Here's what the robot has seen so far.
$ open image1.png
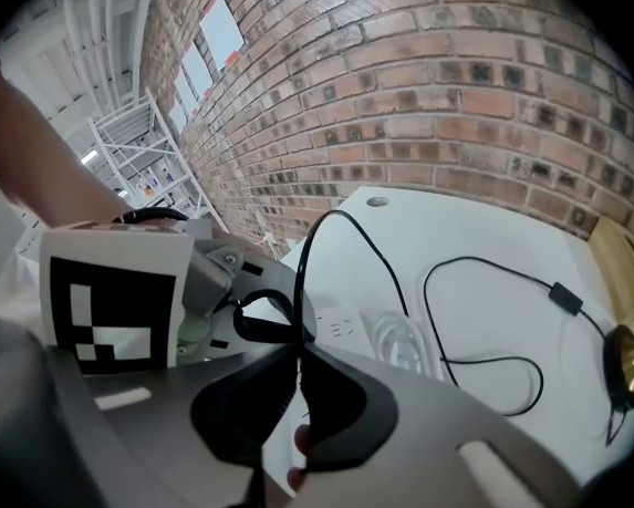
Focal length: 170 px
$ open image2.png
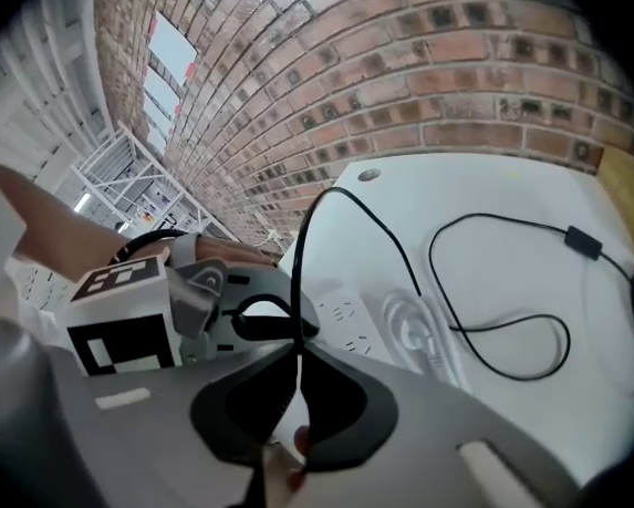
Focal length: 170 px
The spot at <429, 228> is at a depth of twenty-three centimetres.
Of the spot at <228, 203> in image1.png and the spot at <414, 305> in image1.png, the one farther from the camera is the spot at <228, 203> in image1.png.
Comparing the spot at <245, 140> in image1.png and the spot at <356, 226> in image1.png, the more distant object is the spot at <245, 140> in image1.png.
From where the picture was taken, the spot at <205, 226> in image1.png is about ten centimetres away.
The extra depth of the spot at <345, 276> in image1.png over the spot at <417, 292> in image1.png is five centimetres.
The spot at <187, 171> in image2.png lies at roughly one hundred two centimetres from the camera.
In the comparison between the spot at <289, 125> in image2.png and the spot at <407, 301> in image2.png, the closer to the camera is the spot at <407, 301> in image2.png.
